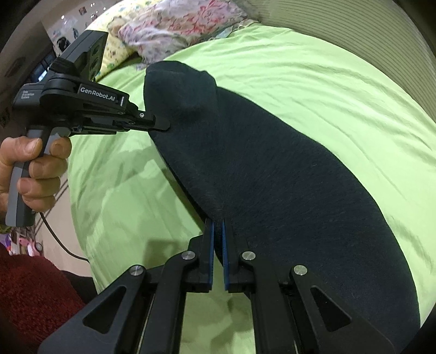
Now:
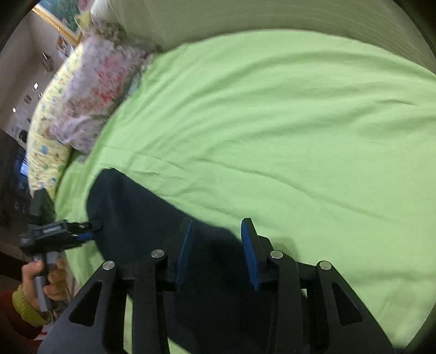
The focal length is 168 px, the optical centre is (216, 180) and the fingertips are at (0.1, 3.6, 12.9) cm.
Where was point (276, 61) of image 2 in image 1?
[359, 77]
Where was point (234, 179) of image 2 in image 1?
[323, 122]
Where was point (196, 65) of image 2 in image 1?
[298, 47]
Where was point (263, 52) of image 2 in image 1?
[352, 67]
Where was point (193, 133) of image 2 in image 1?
[292, 84]
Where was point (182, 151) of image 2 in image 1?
[280, 91]
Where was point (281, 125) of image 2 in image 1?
[357, 112]
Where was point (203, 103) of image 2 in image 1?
[301, 72]
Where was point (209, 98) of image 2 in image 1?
[307, 72]
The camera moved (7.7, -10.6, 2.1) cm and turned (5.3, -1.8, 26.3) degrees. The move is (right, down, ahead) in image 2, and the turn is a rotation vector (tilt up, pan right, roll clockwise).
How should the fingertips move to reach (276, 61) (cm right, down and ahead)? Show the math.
In image 1: (359, 77)
Lens distortion: too large to triangulate
Depth ≈ 15.3 cm
Right of the camera ≈ 7.1 cm
Down from the camera ≈ -14.1 cm
Offset = (right, down, depth) - fingertips = (7.1, -14.1, 15.3) - (0.1, 3.6, 12.9) = (7.0, -17.7, 2.4) cm
If I closed now, would that point be between the fingertips? no
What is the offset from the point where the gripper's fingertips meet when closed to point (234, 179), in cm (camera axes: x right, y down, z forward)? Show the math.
In image 1: (323, 122)
Lens distortion: too large to triangulate
Depth ≈ 14.8 cm
Right of the camera = (x - centre x) * depth / focal length = (234 - 216) * 14.8 / 168 = 1.6 cm
Down from the camera = (y - centre y) * depth / focal length = (179 - 180) * 14.8 / 168 = -0.1 cm
Offset = (right, down, depth) - fingertips = (1.6, -0.1, 14.8) - (0.1, 3.6, 12.9) = (1.5, -3.7, 1.9) cm
If I closed now, would that point be between the fingertips? no
